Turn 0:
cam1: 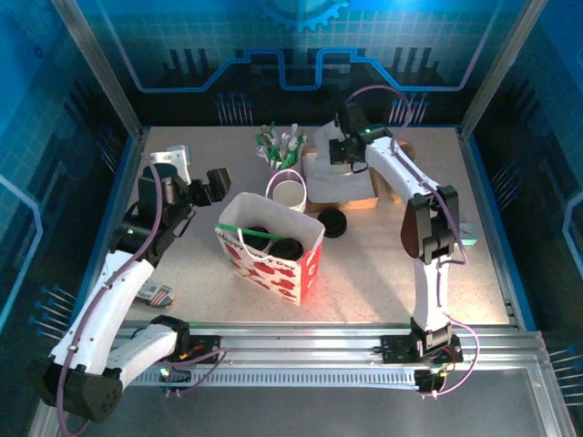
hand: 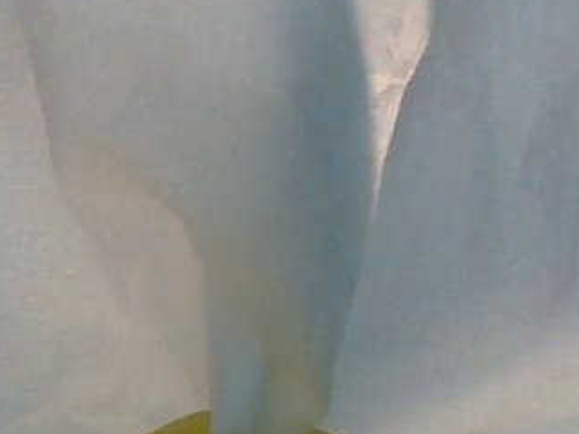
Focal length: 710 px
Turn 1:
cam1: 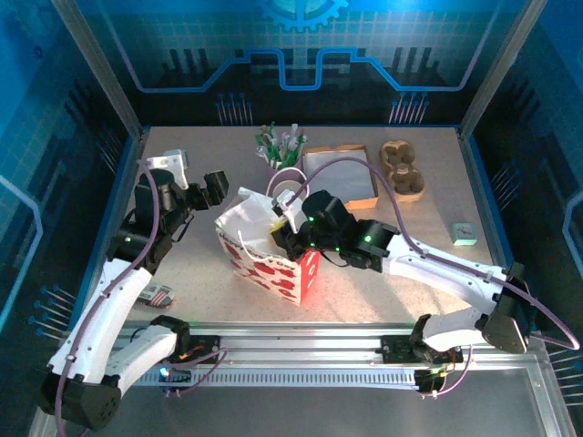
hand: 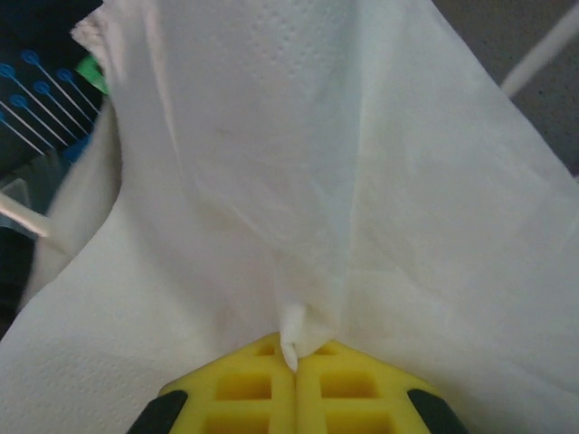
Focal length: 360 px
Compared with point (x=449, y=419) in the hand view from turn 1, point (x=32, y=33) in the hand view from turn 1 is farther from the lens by 40 centimetres.
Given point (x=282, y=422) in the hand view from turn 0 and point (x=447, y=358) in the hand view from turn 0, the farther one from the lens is point (x=447, y=358) in the hand view from turn 0.
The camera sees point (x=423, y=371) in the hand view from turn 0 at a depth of 12 centimetres.
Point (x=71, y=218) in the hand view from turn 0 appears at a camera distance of 12 centimetres.
